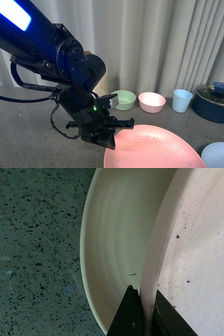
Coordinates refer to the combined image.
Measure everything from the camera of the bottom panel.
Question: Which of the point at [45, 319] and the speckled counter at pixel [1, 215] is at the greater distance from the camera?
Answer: the point at [45, 319]

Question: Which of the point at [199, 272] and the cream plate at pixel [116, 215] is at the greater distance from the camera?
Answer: the cream plate at pixel [116, 215]

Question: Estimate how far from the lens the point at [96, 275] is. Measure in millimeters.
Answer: 156 mm

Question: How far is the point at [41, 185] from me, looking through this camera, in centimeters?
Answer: 14.7 cm

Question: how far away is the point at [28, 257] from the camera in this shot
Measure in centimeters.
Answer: 15.4 cm

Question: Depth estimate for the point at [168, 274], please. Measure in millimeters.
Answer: 110 mm

